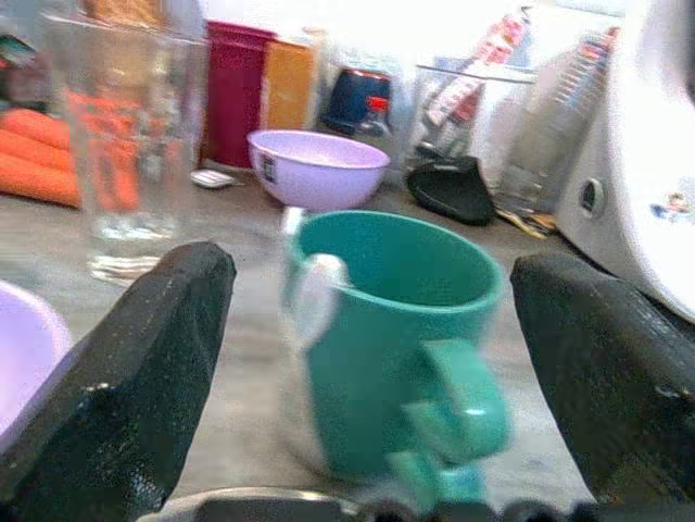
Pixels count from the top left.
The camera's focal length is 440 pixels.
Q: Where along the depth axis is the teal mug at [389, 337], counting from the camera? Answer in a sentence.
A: It's about 13.5 centimeters away.
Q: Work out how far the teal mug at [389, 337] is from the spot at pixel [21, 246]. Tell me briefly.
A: Approximately 29.5 centimeters.
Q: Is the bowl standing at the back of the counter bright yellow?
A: No, it's light purple.
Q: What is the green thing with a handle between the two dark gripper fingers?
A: It's a mug.
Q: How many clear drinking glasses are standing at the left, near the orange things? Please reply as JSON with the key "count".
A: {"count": 1}
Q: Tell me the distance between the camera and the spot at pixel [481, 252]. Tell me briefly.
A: 18.1 centimeters, roughly.
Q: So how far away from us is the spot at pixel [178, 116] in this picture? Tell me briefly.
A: About 24.8 centimeters.
